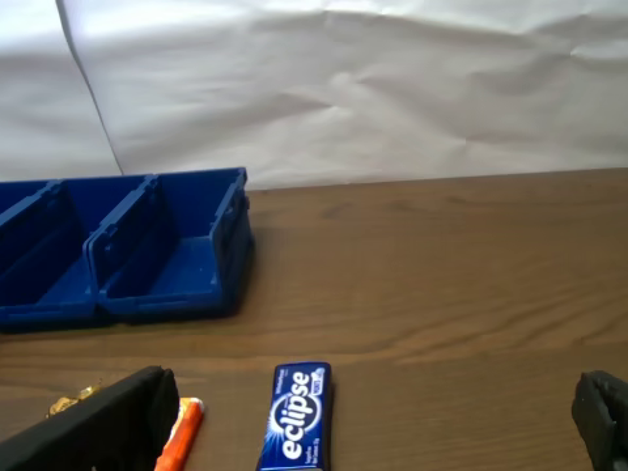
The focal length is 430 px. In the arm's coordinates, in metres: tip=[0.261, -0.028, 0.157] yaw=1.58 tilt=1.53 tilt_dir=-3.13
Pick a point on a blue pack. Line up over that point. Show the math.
Blue pack: pixel (296, 418)
Spot straight below the gripper: below the image
Error right in the image ≈ -0.058 m
Error up in the image ≈ 0.099 m
Image right, in the arm's axes = (cos(yaw), sin(yaw)) = (cos(1.58), sin(1.58)) = (-0.009, 1.000)
Image up, in the arm's axes = (-sin(yaw), cos(yaw)) = (-1.000, -0.009)
Move = error right · image right + error up · image up = -0.058 · (-0.009, 1.000) + 0.099 · (-1.000, -0.009) = (-0.098, -0.059) m
New position = tip + move = (0.261, -0.028) + (-0.098, -0.059) = (0.163, -0.087) m
Distance to move = √((-0.098)² + (-0.059)²) = 0.114 m
Lined up before the move (within 0.02 m)? 0.114 ≥ 0.02, so no
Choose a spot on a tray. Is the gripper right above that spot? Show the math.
Tray: pixel (107, 255)
Spot straight below the gripper: below the image
Error right in the image ≈ -0.230 m
Error up in the image ≈ 0.218 m
Image right, in the arm's axes = (cos(yaw), sin(yaw)) = (cos(1.58), sin(1.58)) = (-0.009, 1.000)
Image up, in the arm's axes = (-sin(yaw), cos(yaw)) = (-1.000, -0.009)
Move = error right · image right + error up · image up = -0.230 · (-0.009, 1.000) + 0.218 · (-1.000, -0.009) = (-0.216, -0.232) m
New position = tip + move = (0.261, -0.028) + (-0.216, -0.232) = (0.045, -0.260) m
Distance to move = √((-0.216)² + (-0.232)²) = 0.317 m
Lined up (within 0.02 m)? 0.317 ≥ 0.02, so no
